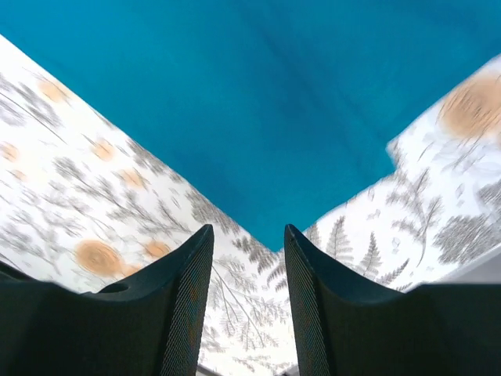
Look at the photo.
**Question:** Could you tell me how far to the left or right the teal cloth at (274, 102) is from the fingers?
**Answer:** 1.6 cm to the right, approximately.

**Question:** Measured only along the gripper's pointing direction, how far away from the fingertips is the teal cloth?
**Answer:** 8.3 cm.

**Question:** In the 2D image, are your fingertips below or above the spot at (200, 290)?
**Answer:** In the 2D image, the fingertips are above the spot at (200, 290).

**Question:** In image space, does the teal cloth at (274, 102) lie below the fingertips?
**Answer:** No.

